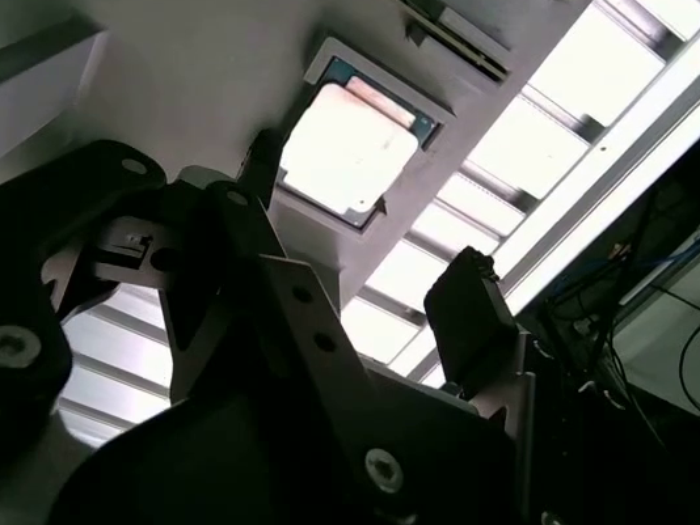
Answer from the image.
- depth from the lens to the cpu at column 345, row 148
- 19.4 cm
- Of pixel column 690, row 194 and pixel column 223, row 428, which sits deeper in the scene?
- pixel column 690, row 194
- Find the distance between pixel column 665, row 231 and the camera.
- 116.5 cm
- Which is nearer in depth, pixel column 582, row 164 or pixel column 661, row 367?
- pixel column 582, row 164
